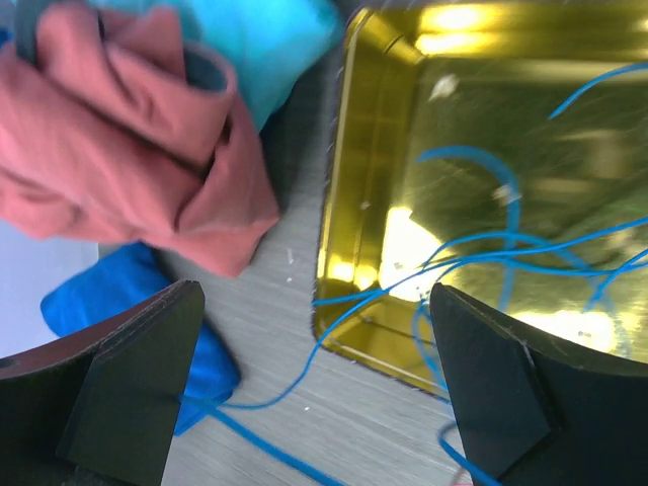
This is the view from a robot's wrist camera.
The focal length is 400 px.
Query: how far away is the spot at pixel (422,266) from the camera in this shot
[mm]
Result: 233
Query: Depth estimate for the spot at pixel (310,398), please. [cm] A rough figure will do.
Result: 30
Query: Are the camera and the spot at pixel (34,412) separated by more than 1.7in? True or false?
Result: True
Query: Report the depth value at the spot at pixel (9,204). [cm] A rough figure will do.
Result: 23
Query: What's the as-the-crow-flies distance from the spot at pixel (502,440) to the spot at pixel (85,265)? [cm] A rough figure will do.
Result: 46
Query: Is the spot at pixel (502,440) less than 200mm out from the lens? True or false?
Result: True
